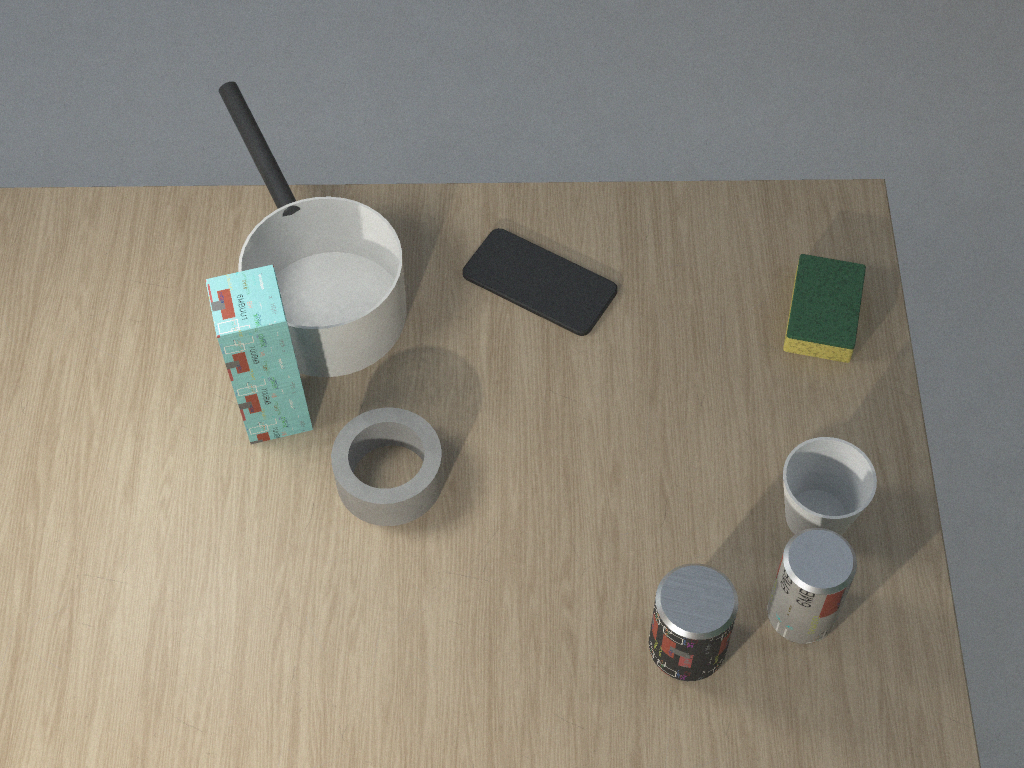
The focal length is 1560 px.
I'd like to know the distance between the sponge at (825, 308) and the cup at (826, 485).
1: 0.03 meters 2: 0.11 meters 3: 0.20 meters 4: 0.06 meters
Answer:
3
If I drew a straight line from point (351, 180) to the phone at (540, 281), how long would it be?
1: 0.48 meters 2: 1.00 meters 3: 2.08 meters
Answer:
2
What's the spatial distance between point (624, 485) and the can at (692, 621)?
1: 0.11 meters 2: 0.02 meters 3: 0.23 meters 4: 0.05 meters
Answer:
3
Report the point-to-point distance between point (156, 129) and point (811, 348).
1: 1.46 meters 2: 2.20 meters 3: 0.97 meters 4: 0.64 meters
Answer:
1
As seen in the photo, which lies farther from the camera: the can at (692, 621) or the phone at (540, 281)?
1: the can 2: the phone
Answer:
2
